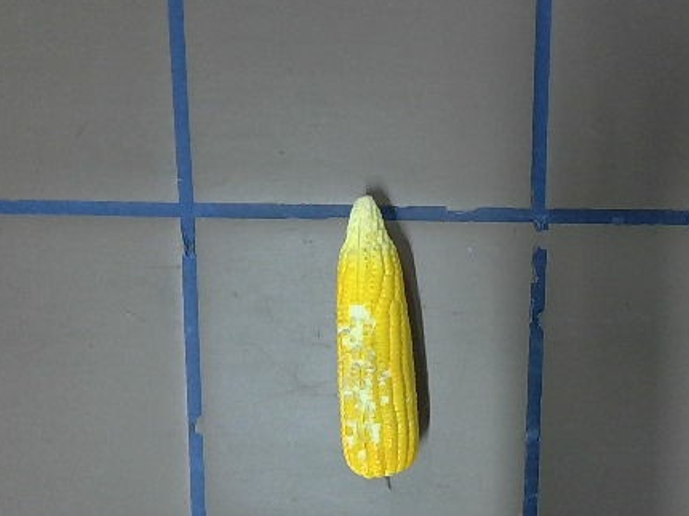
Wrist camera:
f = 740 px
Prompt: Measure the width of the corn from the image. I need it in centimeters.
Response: 4.6 centimetres

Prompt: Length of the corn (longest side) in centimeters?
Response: 18.2 centimetres

